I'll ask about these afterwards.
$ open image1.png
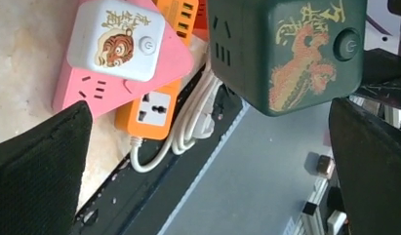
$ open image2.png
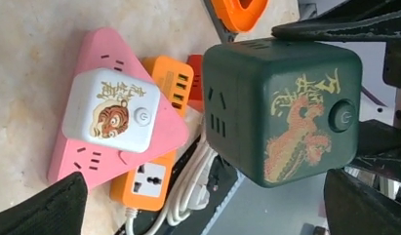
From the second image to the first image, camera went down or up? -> down
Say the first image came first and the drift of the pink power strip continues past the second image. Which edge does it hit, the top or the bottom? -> the bottom
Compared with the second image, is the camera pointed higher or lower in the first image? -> lower
